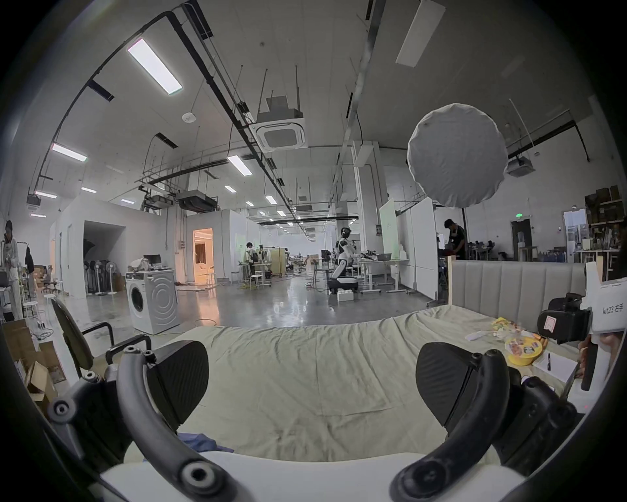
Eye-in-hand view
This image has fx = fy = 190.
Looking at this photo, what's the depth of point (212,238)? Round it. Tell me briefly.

Point (212,238) sits about 22 feet away.

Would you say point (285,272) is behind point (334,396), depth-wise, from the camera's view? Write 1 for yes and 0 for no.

1

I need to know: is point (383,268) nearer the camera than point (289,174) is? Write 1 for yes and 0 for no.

1

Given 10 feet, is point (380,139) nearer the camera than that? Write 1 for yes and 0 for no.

0

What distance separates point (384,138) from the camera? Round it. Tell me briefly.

It's 19 feet away.

